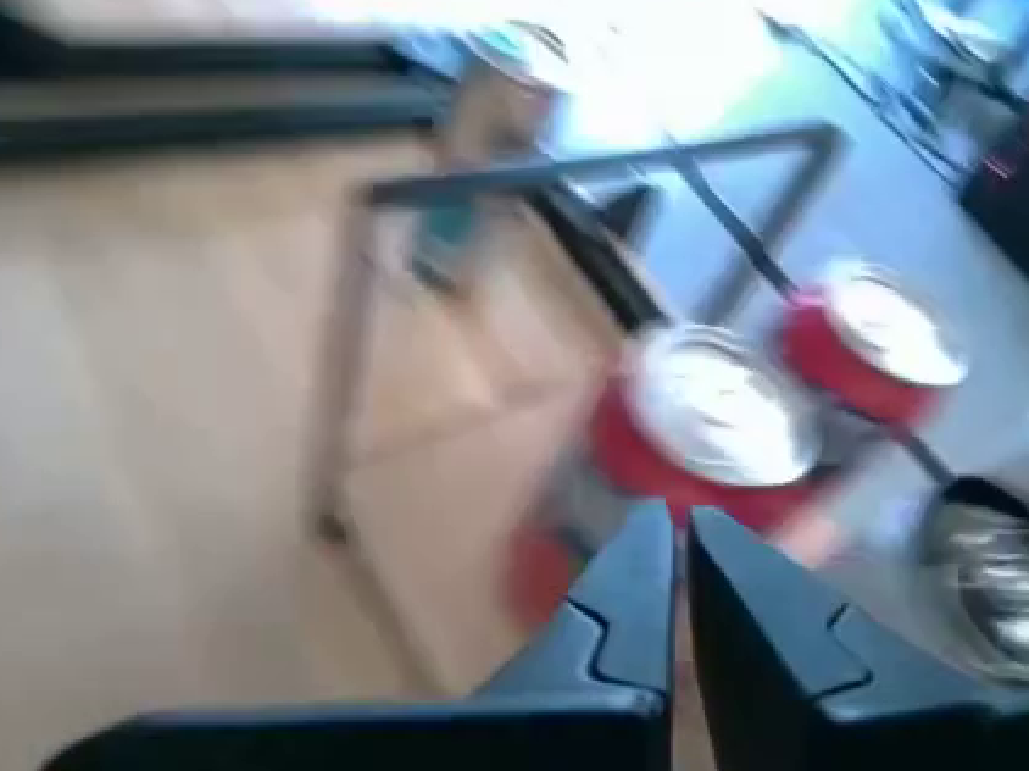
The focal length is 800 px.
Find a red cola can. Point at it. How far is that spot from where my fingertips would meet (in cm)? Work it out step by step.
Where the fingertips would meet: pixel (696, 535), depth ≈ 10.9 cm
Red cola can: pixel (701, 423), depth ≈ 21.1 cm
Forward = object depth − fingertip depth = 21.1 − 10.9 = 10.2 cm
Right of the fingertips ≈ 1.1 cm
Down from the fingertips ≈ -1.2 cm
Distance = √(forward² + right² + down²) = √(10.2² + 1.1² + (-1.2)²) = 10.3 cm
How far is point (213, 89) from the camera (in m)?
0.436
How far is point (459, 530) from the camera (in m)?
0.302
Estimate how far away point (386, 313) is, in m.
0.407
